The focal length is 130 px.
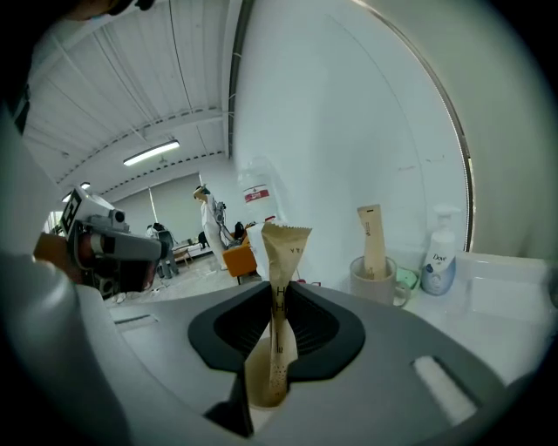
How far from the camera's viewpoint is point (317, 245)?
0.689 m

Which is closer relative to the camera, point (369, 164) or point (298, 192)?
point (369, 164)

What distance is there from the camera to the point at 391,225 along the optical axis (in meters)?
0.299

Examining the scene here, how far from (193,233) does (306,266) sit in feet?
13.180

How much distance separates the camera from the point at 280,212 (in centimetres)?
110.0

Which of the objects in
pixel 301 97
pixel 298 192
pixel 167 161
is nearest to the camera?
pixel 301 97

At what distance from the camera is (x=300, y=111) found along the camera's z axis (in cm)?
50.7

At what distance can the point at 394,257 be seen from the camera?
11.53 inches

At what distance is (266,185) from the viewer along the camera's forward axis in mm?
1033

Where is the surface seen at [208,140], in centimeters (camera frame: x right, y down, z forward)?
(-177.3, -189.2, 276.8)

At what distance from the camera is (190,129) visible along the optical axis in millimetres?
2089

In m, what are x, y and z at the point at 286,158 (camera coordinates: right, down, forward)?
(0.038, -0.356, 0.758)

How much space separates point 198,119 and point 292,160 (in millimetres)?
2261

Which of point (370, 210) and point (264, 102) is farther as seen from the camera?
point (264, 102)

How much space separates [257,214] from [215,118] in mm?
2118

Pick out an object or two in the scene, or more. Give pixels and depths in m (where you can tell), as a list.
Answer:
- brown paper wrapper (277, 300): 0.096 m
- cup (377, 281): 0.163 m
- soap pump bottle (438, 262)

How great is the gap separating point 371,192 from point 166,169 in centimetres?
476.2

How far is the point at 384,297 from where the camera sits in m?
0.161
